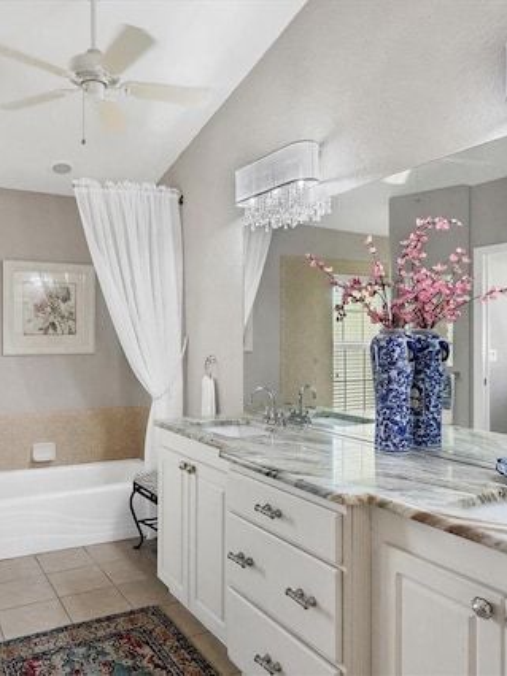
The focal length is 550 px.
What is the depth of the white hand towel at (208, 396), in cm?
350.2
